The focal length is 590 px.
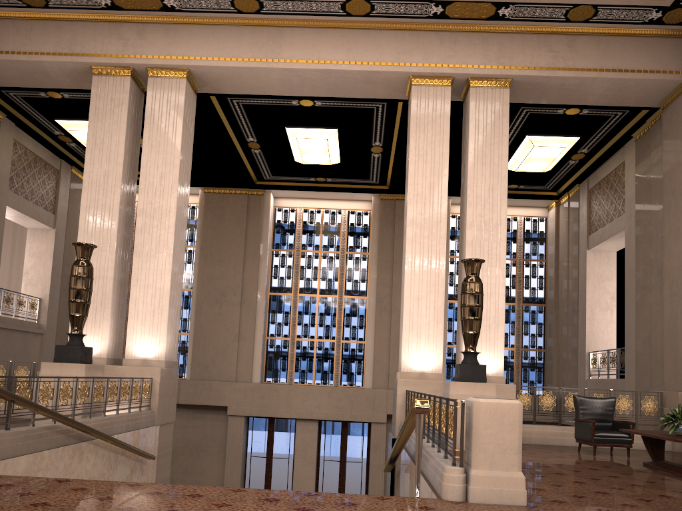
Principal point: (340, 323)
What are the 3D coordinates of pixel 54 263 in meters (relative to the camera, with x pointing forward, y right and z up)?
(15.34, -7.49, 1.56)

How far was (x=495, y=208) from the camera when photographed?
10.2 metres

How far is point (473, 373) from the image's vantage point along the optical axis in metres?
8.48

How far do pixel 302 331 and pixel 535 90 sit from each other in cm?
937

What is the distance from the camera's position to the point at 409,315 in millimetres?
10056

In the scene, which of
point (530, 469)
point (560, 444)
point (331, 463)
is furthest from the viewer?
point (331, 463)

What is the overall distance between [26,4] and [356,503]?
10.8 metres

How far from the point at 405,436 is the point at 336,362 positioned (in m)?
11.3

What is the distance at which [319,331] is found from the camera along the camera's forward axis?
17.5 m

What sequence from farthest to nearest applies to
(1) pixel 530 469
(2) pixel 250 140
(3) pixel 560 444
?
(2) pixel 250 140
(3) pixel 560 444
(1) pixel 530 469

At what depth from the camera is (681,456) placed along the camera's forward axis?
877cm

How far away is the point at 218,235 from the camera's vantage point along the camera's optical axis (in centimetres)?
1716

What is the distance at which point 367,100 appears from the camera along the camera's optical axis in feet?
37.5

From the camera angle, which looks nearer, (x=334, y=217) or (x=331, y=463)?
(x=331, y=463)

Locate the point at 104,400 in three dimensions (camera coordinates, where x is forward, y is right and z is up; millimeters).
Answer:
(7974, -3218, -1062)

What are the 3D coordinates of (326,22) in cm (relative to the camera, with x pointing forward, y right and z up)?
(1040, -25, 533)

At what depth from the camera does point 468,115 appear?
10.5 metres

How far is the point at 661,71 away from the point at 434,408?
8.07 meters

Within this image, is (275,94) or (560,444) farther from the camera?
(275,94)

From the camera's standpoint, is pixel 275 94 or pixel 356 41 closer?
pixel 356 41

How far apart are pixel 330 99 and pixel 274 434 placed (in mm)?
9345

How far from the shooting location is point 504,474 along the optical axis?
4.59 metres

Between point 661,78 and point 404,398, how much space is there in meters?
7.12
